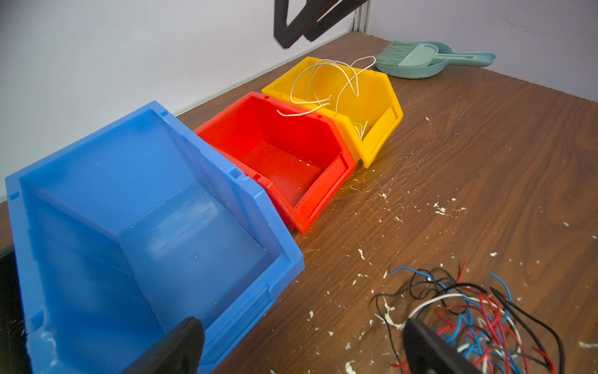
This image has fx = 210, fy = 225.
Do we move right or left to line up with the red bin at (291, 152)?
left
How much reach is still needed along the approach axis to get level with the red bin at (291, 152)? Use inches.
10.9 inches
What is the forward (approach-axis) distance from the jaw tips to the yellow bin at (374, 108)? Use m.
0.306 metres
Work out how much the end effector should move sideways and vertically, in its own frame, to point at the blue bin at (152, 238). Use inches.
left: 7.6 inches, down: 3.0 inches
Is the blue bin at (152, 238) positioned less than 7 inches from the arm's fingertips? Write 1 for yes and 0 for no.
0
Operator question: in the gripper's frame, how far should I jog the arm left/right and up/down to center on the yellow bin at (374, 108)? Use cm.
right: 12.3 centimetres, up: 6.3 centimetres
